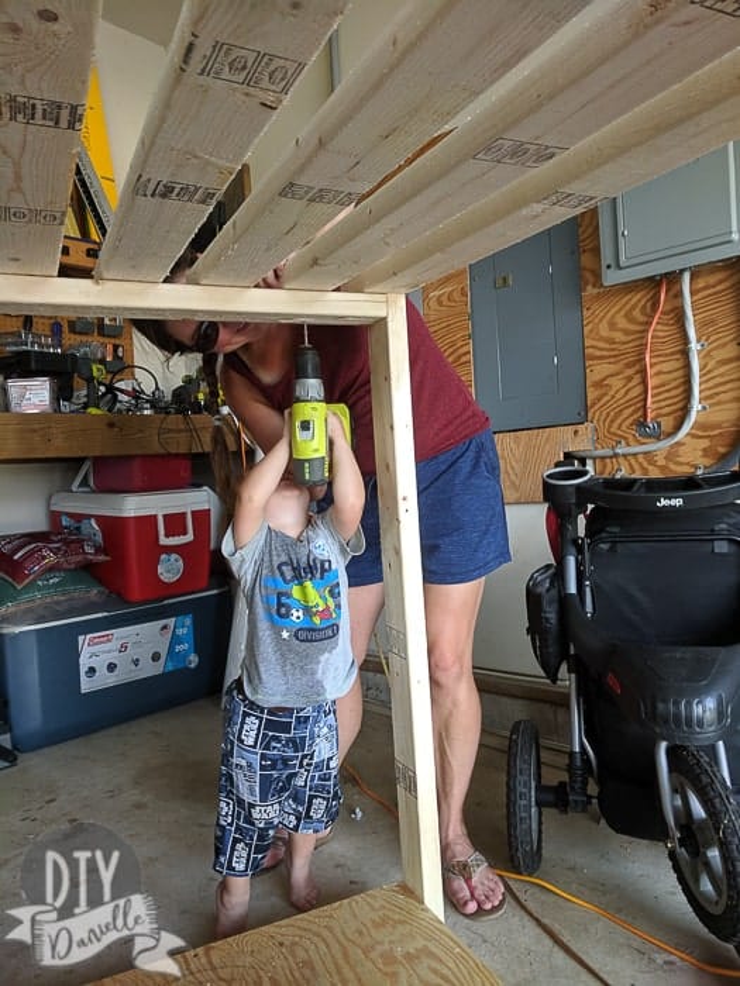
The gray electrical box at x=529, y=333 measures 0.31 metres across.
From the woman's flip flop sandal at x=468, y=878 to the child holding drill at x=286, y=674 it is 0.56 metres.
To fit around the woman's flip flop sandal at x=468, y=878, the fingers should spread 0.10 metres.
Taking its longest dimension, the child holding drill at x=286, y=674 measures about 0.98 metres.
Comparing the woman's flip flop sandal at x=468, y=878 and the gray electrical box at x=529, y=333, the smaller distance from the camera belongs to the woman's flip flop sandal.
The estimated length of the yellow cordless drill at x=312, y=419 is 0.28 metres.
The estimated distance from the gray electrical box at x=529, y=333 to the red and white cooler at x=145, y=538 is 1.31 metres.
